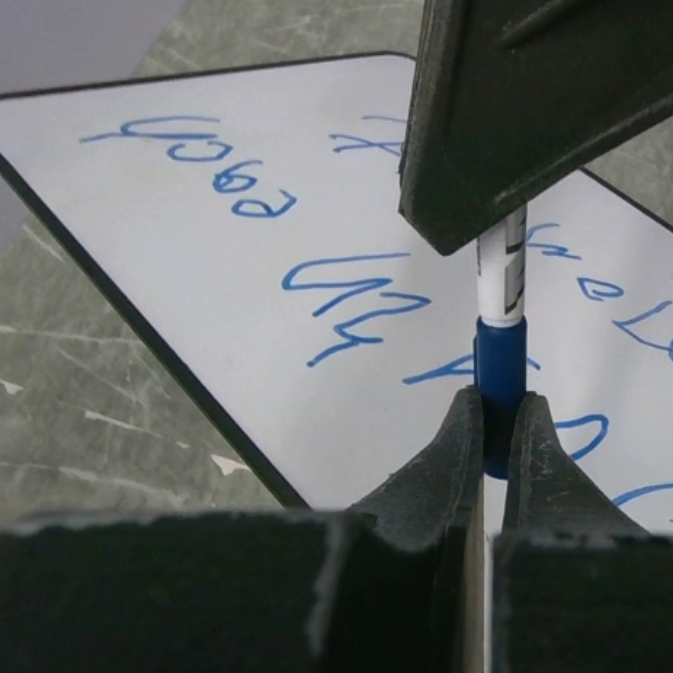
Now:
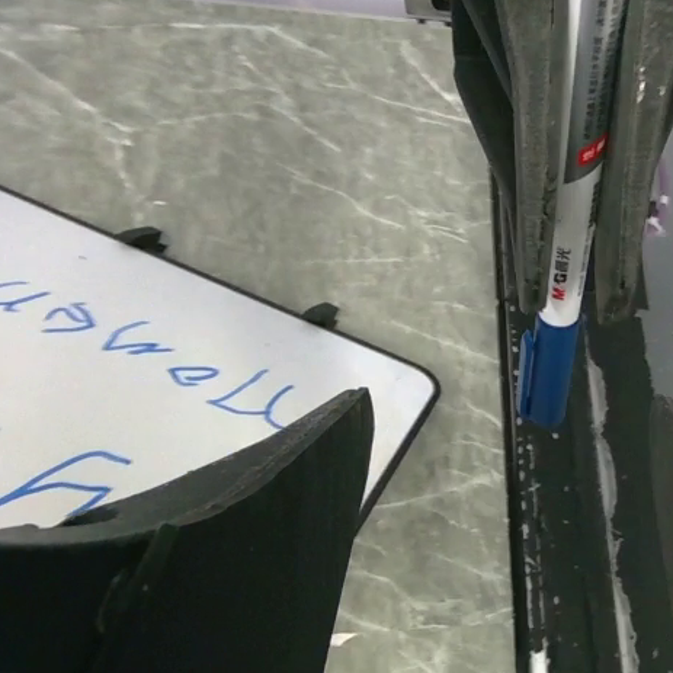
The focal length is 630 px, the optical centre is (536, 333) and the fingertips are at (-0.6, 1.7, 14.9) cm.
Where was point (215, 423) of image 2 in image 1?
[621, 348]
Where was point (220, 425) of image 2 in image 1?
[625, 351]
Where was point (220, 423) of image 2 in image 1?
[625, 349]
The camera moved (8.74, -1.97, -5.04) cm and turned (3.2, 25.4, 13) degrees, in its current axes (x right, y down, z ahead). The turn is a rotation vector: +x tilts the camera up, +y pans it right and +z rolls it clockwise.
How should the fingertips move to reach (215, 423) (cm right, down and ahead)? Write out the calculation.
Match in image 1: (621, 348)
Lens distortion: small
With the camera's turn undone = (621, 348) rotated by (-3.2, -25.4, -13) degrees = (343, 397)
Shift in x = 343 − 215 = 128 px
Pixels from centre = 343 − 536 = -193 px
Depth = (focal length × move right − pixels from centre × move ahead) ÷ shift = (630 × 8.74 − (-193) × (-5.04)) ÷ 128 = (5506.2 − 972.72) ÷ 128 = 4533.48 ÷ 128 = 35.4 cm
Right of the camera = (x − centre x) × depth ÷ focal length = (215 − 536) × 35.4 ÷ 630 = -18.0 cm
Down from the camera = (y − centre y) × depth ÷ focal length = (423 − 333) × 35.4 ÷ 630 = 5.1 cm
Offset = (right, down, depth) − fingertips = (-18.0, 5.1, 35.4) − (-0.6, 1.7, 14.9) = (-17.4, 3.4, 20.5) cm
Would the fingertips close on that exact spot? no
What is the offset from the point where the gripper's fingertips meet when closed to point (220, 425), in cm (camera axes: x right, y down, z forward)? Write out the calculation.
Match in image 1: (625, 351)
Lens distortion: small
With the camera's turn undone = (625, 351) rotated by (-3.2, -25.4, -13) degrees = (348, 399)
Shift in x = 348 − 220 = 128 px
Pixels from centre = 348 − 536 = -188 px
Depth = (focal length × move right − pixels from centre × move ahead) ÷ shift = (630 × 8.74 − (-188) × (-5.04)) ÷ 128 = (5506.2 − 947.52) ÷ 128 = 4558.68 ÷ 128 = 35.6 cm
Right of the camera = (x − centre x) × depth ÷ focal length = (220 − 536) × 35.6 ÷ 630 = -17.9 cm
Down from the camera = (y − centre y) × depth ÷ focal length = (425 − 333) × 35.6 ÷ 630 = 5.2 cm
Offset = (right, down, depth) − fingertips = (-17.9, 5.2, 35.6) − (-0.6, 1.7, 14.9) = (-17.3, 3.5, 20.7) cm
Would the fingertips close on that exact spot? no
